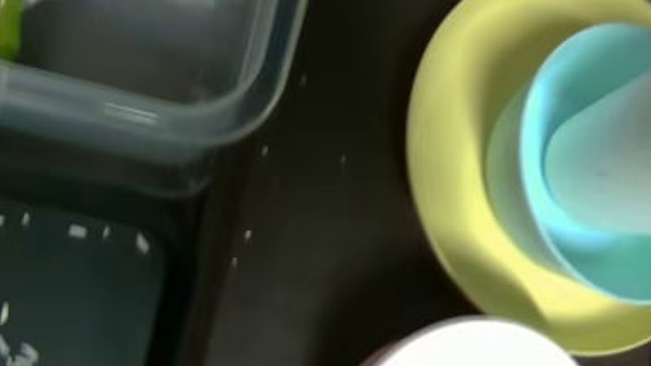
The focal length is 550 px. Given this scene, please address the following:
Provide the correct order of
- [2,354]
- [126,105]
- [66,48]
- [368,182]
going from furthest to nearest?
[368,182] > [66,48] > [2,354] > [126,105]

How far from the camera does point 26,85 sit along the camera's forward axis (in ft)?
0.40

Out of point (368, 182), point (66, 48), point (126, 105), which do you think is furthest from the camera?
point (368, 182)

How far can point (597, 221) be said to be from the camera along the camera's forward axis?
0.24m

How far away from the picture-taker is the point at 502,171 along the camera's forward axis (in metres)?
0.24

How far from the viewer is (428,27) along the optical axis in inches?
10.44

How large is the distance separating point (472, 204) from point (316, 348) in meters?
0.10

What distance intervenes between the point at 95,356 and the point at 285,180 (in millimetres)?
100

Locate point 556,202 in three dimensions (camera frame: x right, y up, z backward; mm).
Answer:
(111, -9, -259)

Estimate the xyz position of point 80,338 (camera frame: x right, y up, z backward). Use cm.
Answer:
(-9.1, -5.8, -20.5)

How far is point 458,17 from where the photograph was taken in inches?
9.90

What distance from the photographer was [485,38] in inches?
10.25

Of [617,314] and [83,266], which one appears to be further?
[617,314]

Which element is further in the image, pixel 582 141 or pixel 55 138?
pixel 582 141

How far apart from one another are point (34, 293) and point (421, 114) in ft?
0.56

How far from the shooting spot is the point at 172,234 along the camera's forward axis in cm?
21.7

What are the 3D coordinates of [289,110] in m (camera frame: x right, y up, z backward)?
(-0.015, 0.031, -0.241)

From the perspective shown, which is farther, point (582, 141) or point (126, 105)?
point (582, 141)

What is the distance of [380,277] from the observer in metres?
0.24

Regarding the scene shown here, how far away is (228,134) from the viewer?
13.2 cm

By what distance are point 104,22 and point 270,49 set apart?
4.73 inches

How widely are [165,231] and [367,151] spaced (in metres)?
0.09

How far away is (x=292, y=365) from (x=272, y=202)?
68mm
